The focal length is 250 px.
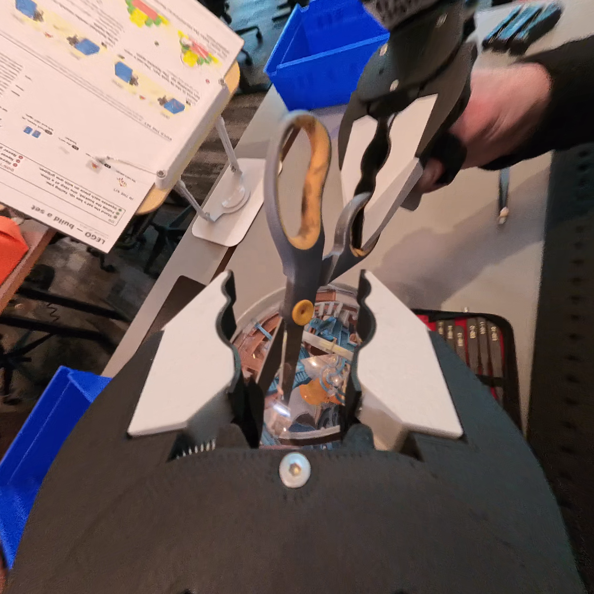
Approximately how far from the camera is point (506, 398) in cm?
26.3

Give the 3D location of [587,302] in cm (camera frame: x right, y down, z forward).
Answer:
(29.7, 0.6, 25.5)

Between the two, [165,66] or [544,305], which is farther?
[165,66]

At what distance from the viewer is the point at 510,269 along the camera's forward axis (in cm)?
31.0

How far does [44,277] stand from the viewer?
249.2 centimetres

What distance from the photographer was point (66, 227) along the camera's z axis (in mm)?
358

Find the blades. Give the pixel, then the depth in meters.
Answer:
(294, 354), 0.159 meters

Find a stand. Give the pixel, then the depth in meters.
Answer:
[224,144], 0.517 meters

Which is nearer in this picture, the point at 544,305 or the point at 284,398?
the point at 284,398

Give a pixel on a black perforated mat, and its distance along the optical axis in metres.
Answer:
(566, 289), 0.268 metres

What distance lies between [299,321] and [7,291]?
1.646 m

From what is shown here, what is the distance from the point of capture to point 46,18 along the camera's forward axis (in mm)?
355

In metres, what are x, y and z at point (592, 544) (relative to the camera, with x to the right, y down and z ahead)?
(0.240, 0.200, 0.202)

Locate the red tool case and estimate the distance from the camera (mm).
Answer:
(466, 337), 298 mm

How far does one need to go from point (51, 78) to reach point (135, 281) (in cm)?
183.7

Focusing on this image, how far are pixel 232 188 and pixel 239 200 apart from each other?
0.184 ft

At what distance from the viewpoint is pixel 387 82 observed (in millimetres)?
179

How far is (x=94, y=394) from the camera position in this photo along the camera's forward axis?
1.303 ft

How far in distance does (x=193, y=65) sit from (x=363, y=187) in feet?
1.445

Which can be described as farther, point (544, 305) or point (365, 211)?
point (544, 305)

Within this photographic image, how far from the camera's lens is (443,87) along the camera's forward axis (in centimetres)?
15.3
